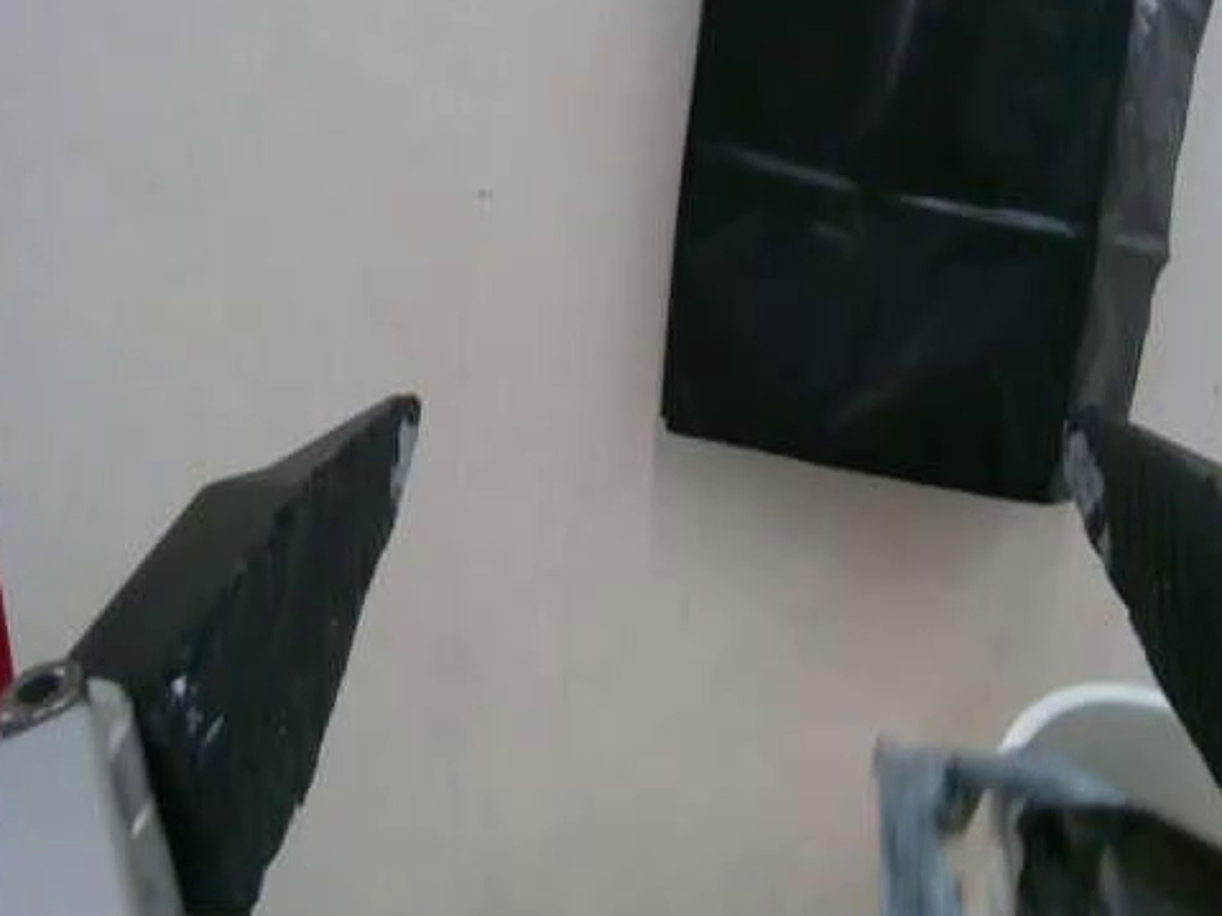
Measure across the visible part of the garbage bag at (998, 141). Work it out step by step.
Actual size ≈ 28.3 cm
Opposite edges: (691, 104), (1175, 163)
Size in the image = sqrt((1175 - 691)^2 + (163 - 104)^2) = 488 px
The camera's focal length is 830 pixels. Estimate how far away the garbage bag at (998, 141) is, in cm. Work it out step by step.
Distance = focal length * actual size / size in the image = 830 * 28.3 / 488 = 48.1 cm
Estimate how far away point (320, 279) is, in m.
0.474
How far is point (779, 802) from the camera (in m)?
0.628
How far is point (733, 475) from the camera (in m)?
0.544
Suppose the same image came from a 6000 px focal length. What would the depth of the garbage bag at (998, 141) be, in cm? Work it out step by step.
Distance = focal length * actual size / size in the image = 6000 * 28.3 / 488 = 348.0 cm
